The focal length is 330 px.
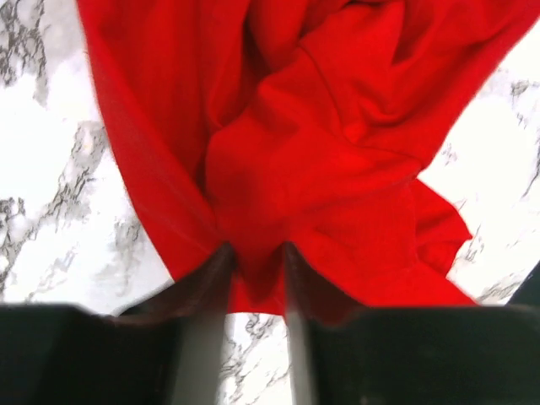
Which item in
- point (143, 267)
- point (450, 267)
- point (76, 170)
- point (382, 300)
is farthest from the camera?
point (450, 267)

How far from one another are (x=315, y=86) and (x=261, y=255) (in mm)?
74

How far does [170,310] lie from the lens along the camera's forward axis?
0.243 ft

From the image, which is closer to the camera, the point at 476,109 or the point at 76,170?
the point at 76,170

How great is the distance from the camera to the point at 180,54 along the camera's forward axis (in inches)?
5.70

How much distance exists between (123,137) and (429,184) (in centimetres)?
18.6

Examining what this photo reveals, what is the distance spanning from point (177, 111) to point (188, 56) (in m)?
0.02

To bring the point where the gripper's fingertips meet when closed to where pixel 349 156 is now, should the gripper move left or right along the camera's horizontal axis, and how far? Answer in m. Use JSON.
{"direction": "right", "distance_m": 0.039}

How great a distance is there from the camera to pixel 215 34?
0.434 ft

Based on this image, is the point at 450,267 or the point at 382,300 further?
the point at 450,267

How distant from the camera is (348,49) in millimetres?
134

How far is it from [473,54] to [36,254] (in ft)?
0.81

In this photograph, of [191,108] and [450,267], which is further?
[450,267]

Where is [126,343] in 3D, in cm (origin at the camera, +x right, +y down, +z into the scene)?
(-2.0, 1.9, 4.5)

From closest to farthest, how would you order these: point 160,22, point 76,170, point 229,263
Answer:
point 229,263 → point 160,22 → point 76,170

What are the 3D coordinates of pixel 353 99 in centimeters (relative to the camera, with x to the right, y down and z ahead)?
(3.5, -4.7, 14.3)

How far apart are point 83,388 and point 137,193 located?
13.3 cm

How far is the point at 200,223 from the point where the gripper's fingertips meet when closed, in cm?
2.9

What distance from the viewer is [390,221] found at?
6.97 inches

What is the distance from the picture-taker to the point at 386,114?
0.15 meters

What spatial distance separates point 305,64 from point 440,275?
0.18m

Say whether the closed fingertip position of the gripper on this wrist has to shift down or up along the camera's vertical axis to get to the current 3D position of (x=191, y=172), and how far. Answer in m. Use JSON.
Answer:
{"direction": "up", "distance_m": 0.035}

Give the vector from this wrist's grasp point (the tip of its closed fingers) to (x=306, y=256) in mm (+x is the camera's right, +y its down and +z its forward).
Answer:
(24, 7, 20)

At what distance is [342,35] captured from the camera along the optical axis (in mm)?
133

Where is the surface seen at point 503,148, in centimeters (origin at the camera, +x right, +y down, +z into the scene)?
(15.8, -4.0, 22.3)

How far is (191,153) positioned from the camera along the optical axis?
0.15m

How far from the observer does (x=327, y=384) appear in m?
0.05
